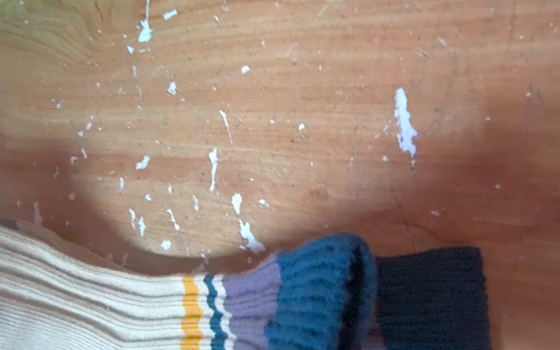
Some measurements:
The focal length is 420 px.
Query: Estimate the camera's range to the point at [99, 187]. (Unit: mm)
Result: Roughly 276 mm
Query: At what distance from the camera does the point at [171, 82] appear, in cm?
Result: Roughly 26.0 cm
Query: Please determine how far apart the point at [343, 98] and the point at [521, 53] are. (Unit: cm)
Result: Roughly 7.4 cm
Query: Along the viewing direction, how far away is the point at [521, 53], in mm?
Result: Roughly 169 mm
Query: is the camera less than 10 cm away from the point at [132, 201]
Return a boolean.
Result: False
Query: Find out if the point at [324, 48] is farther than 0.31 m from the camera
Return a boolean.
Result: False
